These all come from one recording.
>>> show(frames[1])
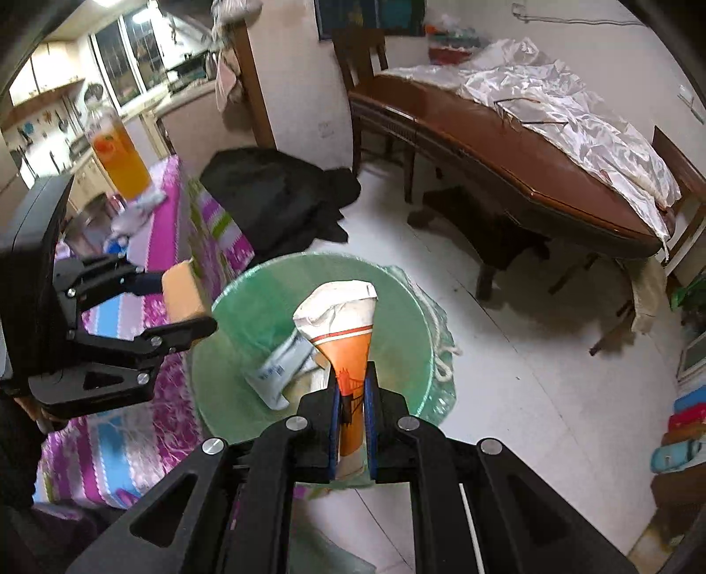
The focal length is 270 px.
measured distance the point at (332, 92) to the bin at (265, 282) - 146 cm
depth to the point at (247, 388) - 32 cm
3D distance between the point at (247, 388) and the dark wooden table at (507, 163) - 54 cm
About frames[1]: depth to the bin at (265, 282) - 32 cm
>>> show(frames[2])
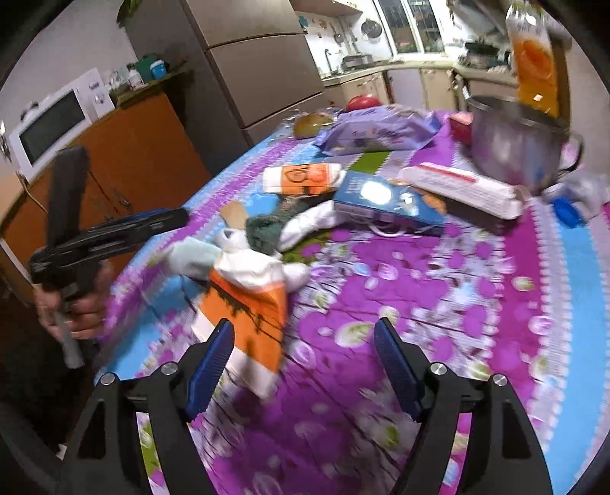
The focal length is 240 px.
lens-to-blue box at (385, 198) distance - 19 cm
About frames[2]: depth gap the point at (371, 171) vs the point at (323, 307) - 11 cm
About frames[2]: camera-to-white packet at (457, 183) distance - 17 cm
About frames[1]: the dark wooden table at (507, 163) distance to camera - 37 cm
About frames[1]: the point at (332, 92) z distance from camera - 120 cm
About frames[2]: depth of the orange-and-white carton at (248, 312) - 15 cm
